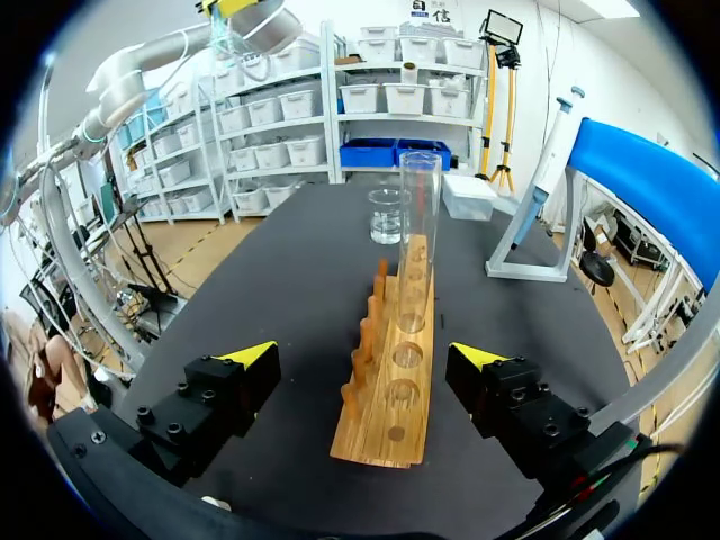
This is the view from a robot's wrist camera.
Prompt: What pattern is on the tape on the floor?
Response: The floor tape has black and yellow stripes.

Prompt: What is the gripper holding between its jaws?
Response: Nothing

Prompt: In this image, which is closer: the point at column 288, row 244 or the point at column 236, row 232? Reply in plain English.
Response: The point at column 288, row 244 sits closer.

Prompt: I want to know how far the point at column 467, row 156 is from the camera. Roughly is fine. Reply in plain English.
Response: 200 cm, roughly.

Prompt: Which object has the greater depth, the point at column 329, row 96 or the point at column 347, row 79? Reply in plain English.
Response: The point at column 347, row 79, it's more distant.

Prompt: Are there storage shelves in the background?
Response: Yes, there are white shelves filled with bins at the back of the room.

Prompt: What depth does the camera see the wooden rack at column 388, row 406 at? Roughly is fine. Reply in plain English.
Response: I'd say 12 cm.

